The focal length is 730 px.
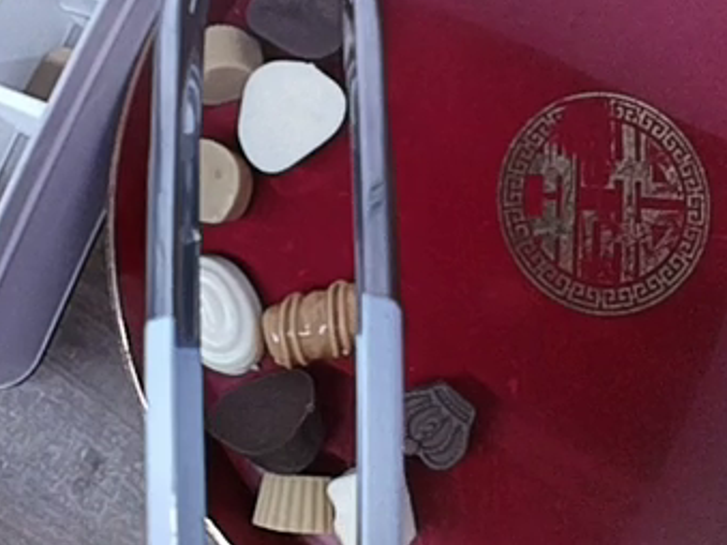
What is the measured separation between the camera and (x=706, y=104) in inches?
8.62

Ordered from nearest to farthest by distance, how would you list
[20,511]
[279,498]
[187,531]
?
[187,531] → [279,498] → [20,511]

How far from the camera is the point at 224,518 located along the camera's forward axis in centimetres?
19.7

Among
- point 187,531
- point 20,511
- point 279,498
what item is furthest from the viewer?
point 20,511

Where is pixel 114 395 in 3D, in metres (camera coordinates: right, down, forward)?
(-0.080, 0.042, 0.227)

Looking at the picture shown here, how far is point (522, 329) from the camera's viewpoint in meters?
0.22

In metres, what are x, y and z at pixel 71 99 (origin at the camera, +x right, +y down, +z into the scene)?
(-0.081, -0.047, 0.187)

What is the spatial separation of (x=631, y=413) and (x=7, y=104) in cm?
20.7

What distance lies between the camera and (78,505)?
22.3 cm

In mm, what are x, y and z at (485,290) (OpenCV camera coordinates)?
(37, 6, 218)

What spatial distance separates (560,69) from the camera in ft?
0.73

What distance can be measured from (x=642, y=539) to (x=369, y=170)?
171 mm

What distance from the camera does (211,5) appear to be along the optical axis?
22.4 centimetres

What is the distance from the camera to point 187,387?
0.08 m

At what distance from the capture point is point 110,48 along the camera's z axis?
0.637 ft

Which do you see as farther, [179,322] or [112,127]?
[112,127]

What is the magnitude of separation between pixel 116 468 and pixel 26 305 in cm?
6.1

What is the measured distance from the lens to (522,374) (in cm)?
21.4

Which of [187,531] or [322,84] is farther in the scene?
[322,84]

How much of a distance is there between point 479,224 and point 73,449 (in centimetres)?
15.1

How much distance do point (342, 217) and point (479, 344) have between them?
0.06 m

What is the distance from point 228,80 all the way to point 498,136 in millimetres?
86
